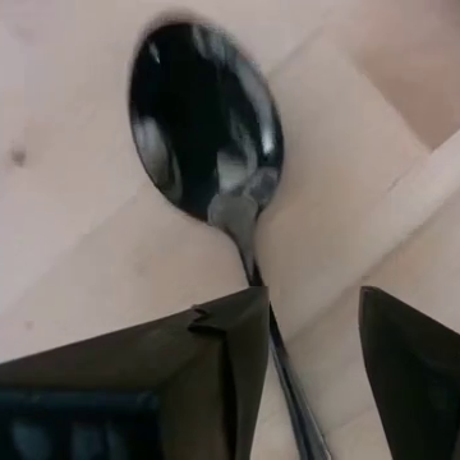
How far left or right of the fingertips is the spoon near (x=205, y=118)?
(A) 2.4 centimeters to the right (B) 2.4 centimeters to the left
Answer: (B)
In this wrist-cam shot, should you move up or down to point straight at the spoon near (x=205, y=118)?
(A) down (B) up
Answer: (B)
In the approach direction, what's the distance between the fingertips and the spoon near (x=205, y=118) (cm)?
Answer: 0.7 centimeters
